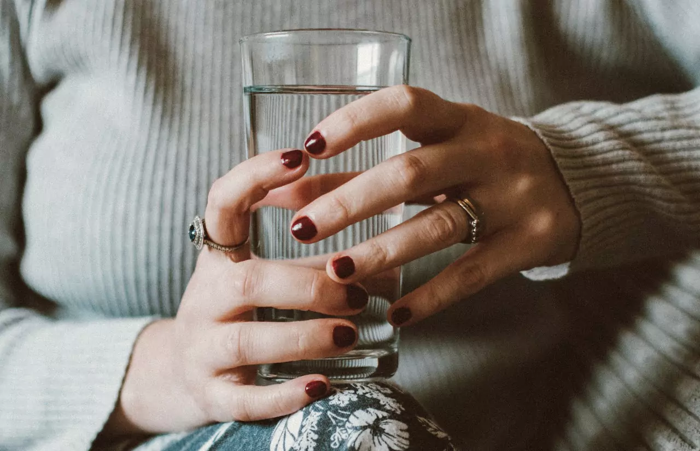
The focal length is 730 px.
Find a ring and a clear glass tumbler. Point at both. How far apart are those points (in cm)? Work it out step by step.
Ring: pixel (204, 238), depth ≈ 30.5 cm
Clear glass tumbler: pixel (285, 122), depth ≈ 28.1 cm
Gap in the image plane ≈ 5.8 cm
Depth gap = 30.5 - 28.1 = 2.4 cm
Distance = √(gap in the image plane² + depth gap²) = √(5.8² + 2.4²) = 6.3 cm
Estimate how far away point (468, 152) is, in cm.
29.0
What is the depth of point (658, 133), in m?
0.356
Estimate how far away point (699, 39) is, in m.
0.428
